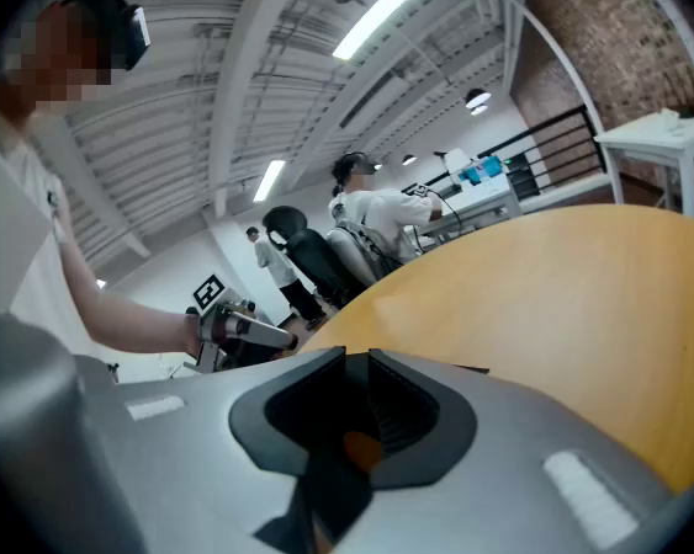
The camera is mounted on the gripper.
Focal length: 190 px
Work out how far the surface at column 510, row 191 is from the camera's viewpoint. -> From the viewpoint of this photo, the surface at column 510, row 191 is 65.2 cm away.
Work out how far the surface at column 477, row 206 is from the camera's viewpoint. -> From the viewpoint of this photo, the surface at column 477, row 206 is 78.2 cm away.
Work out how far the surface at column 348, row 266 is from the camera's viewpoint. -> From the viewpoint of this photo, the surface at column 348, row 266 is 79.1 cm away.
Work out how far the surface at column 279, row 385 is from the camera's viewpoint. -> From the viewpoint of this photo, the surface at column 279, row 385 is 6.6 cm away.
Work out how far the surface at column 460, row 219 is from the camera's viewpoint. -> From the viewpoint of this photo, the surface at column 460, row 219 is 87.3 cm away.
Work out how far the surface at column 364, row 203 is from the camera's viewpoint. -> From the viewpoint of this photo, the surface at column 364, row 203 is 84.4 cm away.
